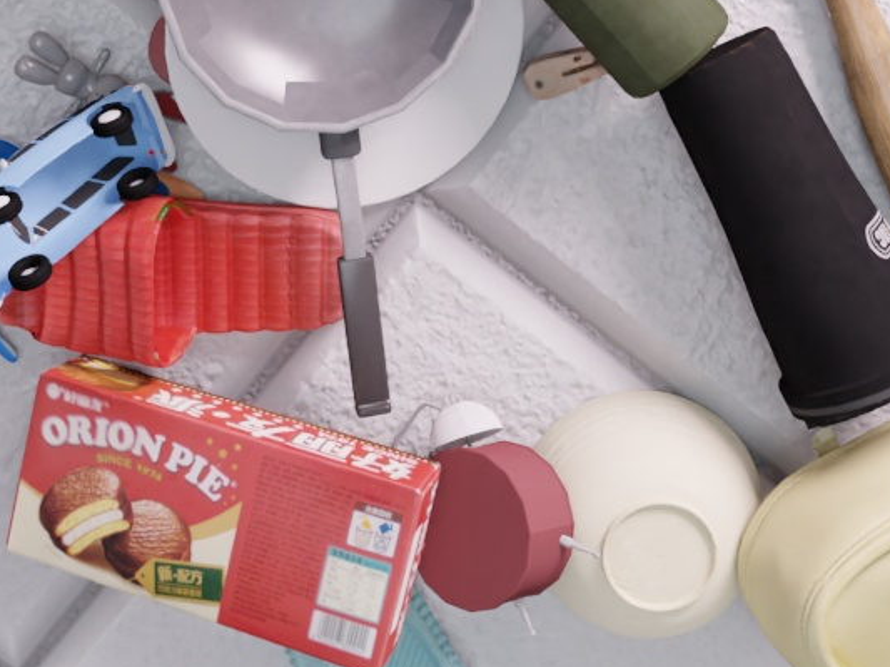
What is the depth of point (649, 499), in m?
0.869
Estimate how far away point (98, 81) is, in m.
0.884
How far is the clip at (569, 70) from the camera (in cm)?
89.7
